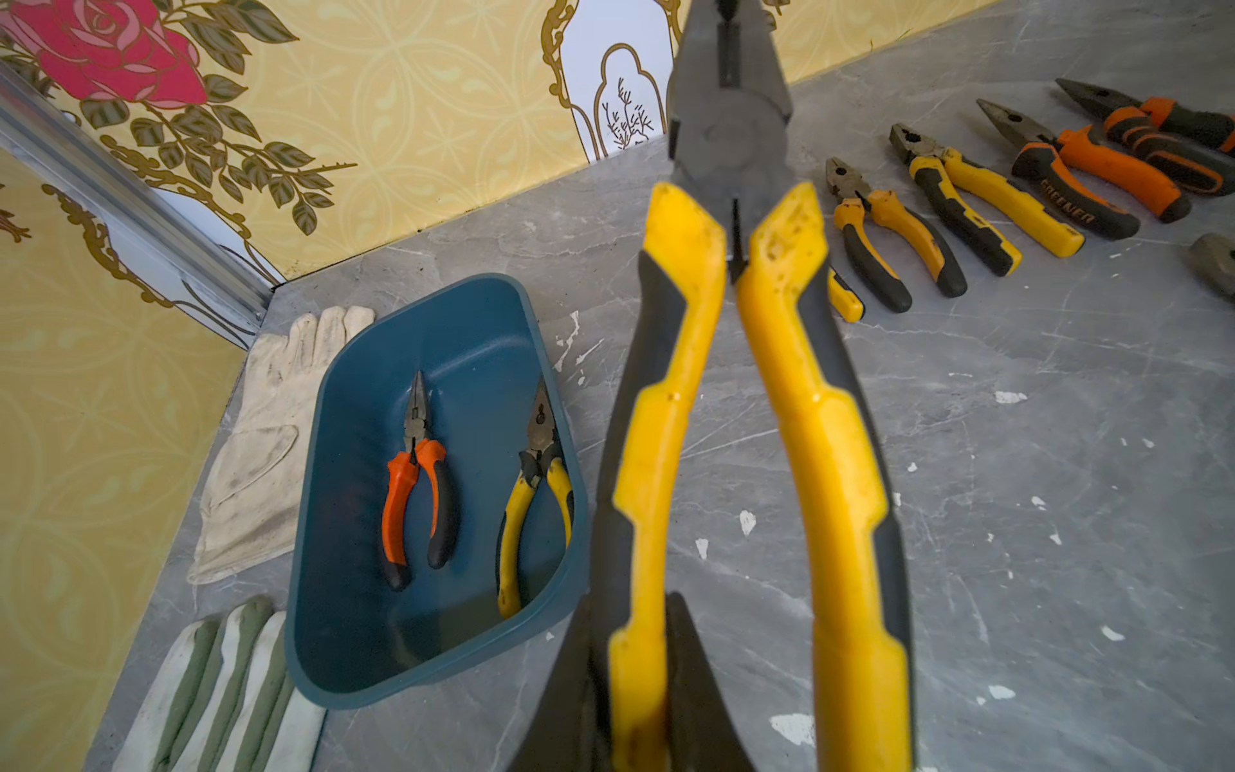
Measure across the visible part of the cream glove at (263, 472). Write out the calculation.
Real size ≈ 23.8 cm
Opposite edges: (226, 577), (317, 319)
Size in pixels = √((317 − 226)² + (577 − 319)²) = 274 px
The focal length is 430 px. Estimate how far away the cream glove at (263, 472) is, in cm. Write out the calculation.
Depth = focal length × real size ÷ size in pixels = 430 × 23.8 ÷ 274 = 37.4 cm
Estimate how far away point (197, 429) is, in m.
0.467
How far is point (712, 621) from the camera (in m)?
0.229
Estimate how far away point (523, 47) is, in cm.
45.2
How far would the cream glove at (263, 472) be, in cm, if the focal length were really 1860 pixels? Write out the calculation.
Depth = focal length × real size ÷ size in pixels = 1860 × 23.8 ÷ 274 = 161.6 cm
